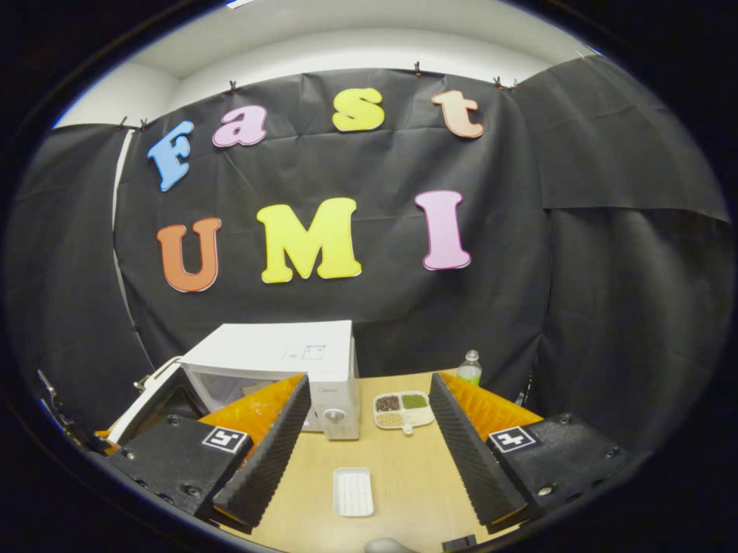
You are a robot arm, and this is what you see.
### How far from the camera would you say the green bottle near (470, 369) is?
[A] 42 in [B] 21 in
[B] 21 in

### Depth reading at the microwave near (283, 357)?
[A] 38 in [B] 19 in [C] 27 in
[B] 19 in

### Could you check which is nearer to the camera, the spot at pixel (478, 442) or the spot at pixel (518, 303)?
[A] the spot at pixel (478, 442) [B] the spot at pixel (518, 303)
[A] the spot at pixel (478, 442)

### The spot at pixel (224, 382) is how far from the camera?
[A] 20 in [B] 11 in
[A] 20 in

